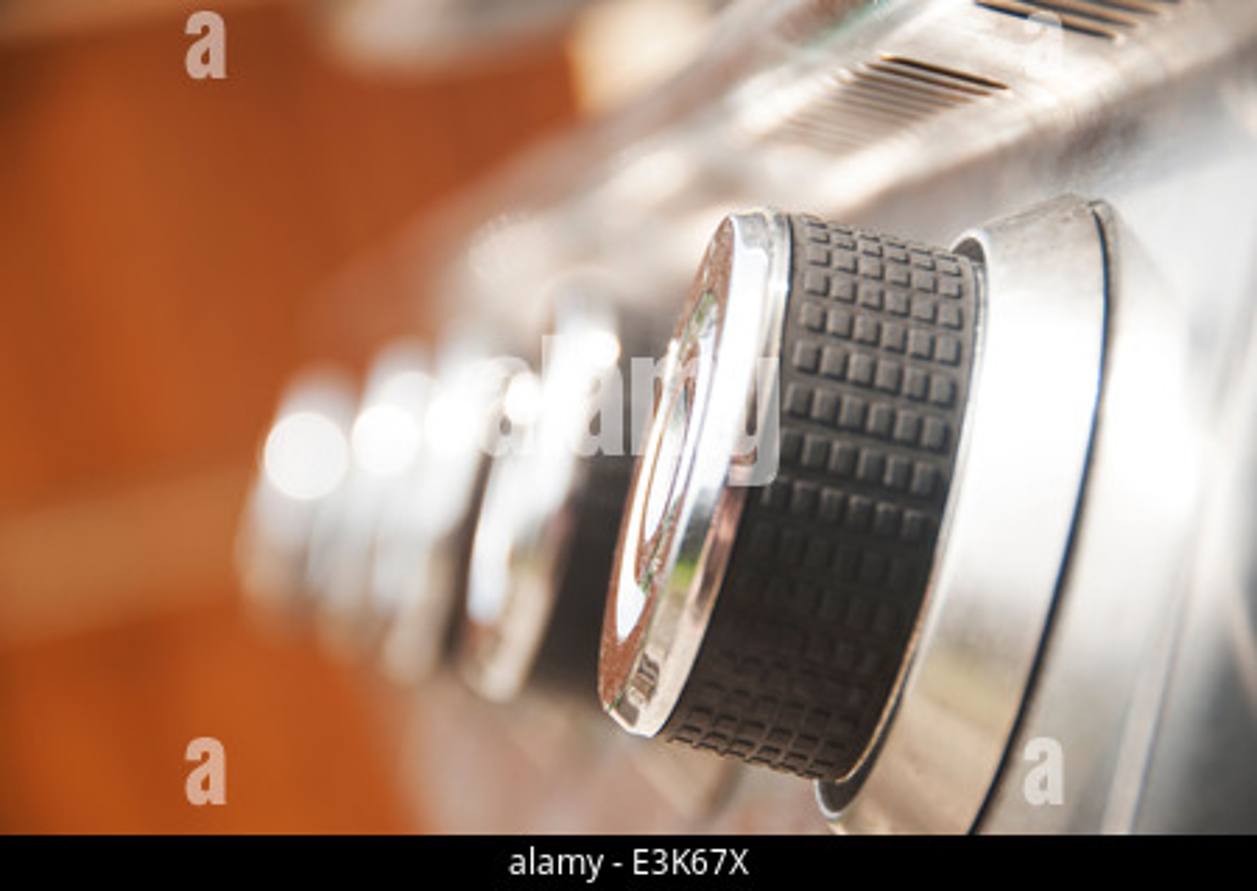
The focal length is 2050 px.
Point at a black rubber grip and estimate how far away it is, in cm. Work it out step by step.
Pixel: (836, 506)
Edges: (775, 763), (903, 244)
Apparent size = sqrt((903 - 775)**2 + (763 - 244)**2) = 535 px
Actual size ~ 4.8 cm
Distance from the camera = focal length * actual size / apparent size = 2050 * 4.8 / 535 = 18.4 cm
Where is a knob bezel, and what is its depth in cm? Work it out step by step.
Pixel: (699, 467)
Edges: (632, 730), (766, 210)
Apparent size = sqrt((766 - 632)**2 + (730 - 210)**2) = 537 px
Actual size ~ 4.9 cm
Distance from the camera = focal length * actual size / apparent size = 2050 * 4.9 / 537 = 18.7 cm
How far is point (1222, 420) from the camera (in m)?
0.168
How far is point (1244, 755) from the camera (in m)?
0.166
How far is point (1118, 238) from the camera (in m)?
0.186
